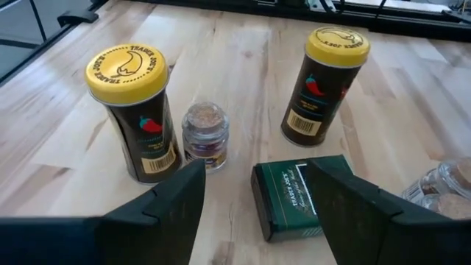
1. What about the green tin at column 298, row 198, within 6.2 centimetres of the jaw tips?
nope
